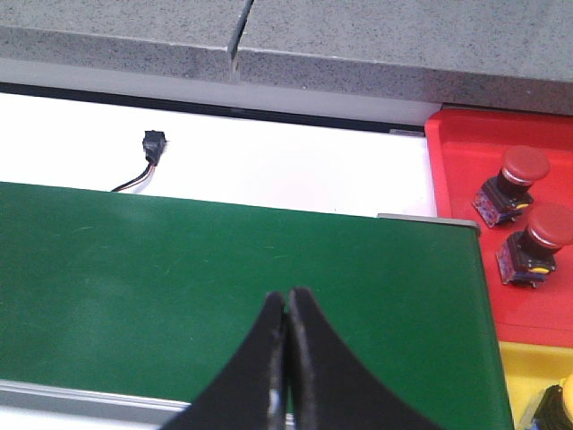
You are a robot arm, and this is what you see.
Input: Find the distance between the point at column 128, row 28 and the camera.
Output: approximately 44.4 cm
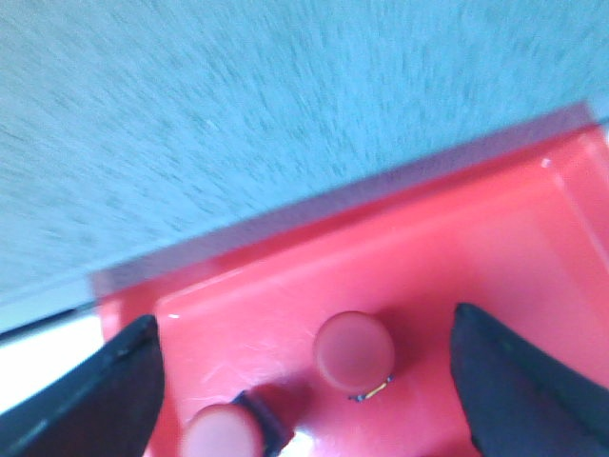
Input: Find the distance between the point at column 18, row 149 and the camera.
Output: approximately 24.2 cm
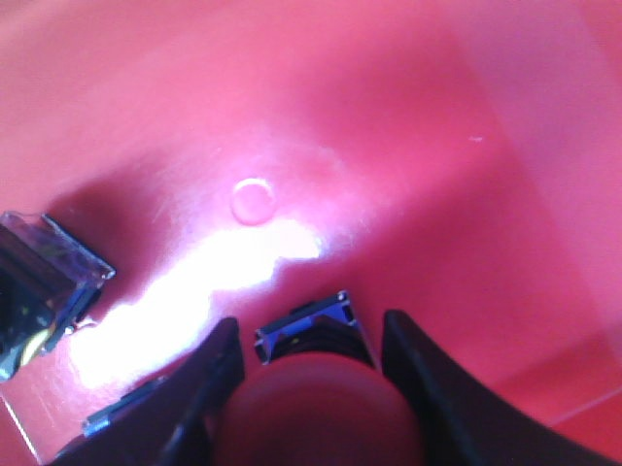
Input: Find the distance between the point at column 595, row 63 and the camera.
Output: approximately 14.5 cm
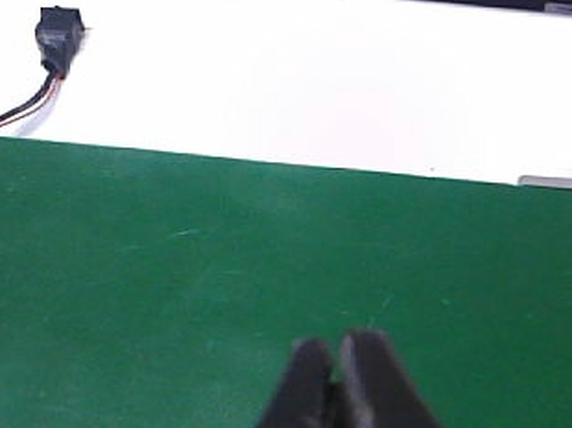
Input: Find the distance between the point at column 78, row 52 and the camera.
Output: approximately 47.3 cm
